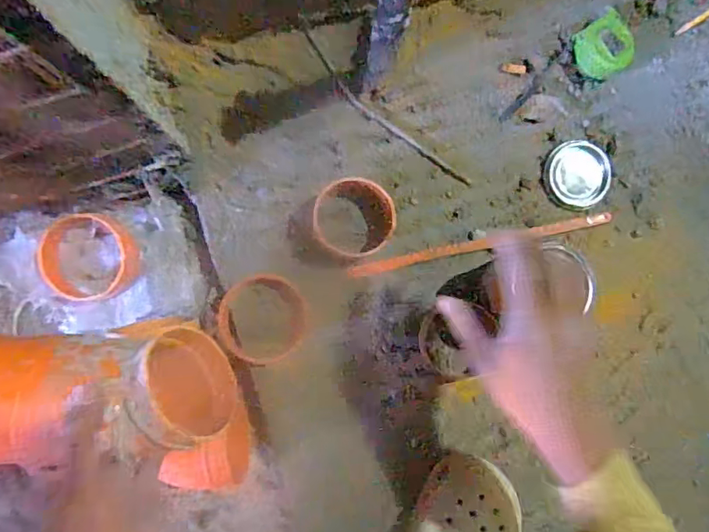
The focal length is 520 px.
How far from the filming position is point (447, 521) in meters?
0.51

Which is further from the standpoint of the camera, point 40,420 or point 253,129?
point 253,129

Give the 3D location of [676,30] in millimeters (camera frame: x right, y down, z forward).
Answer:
(401, -294, 602)

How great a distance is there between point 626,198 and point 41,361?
58.9 centimetres

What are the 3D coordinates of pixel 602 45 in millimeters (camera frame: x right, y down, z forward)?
(289, -257, 573)

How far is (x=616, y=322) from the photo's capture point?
53.9 centimetres

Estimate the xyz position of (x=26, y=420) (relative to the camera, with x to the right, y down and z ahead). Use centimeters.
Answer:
(-21.4, 10.2, 36.8)

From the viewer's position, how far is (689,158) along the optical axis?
0.60 metres

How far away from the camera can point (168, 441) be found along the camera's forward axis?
372 mm

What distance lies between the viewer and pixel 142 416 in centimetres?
36.7

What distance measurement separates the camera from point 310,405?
1.881 ft

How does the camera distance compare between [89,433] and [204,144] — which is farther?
[204,144]

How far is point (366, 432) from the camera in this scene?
22.04 inches

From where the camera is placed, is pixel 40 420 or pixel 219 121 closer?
pixel 40 420

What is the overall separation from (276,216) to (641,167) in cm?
43.0

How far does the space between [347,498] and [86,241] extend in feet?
1.25

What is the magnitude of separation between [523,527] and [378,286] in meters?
0.28

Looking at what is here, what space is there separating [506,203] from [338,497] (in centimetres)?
36.5

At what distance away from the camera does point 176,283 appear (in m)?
0.58

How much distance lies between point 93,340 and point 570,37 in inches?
22.70

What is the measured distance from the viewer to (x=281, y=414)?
573 mm
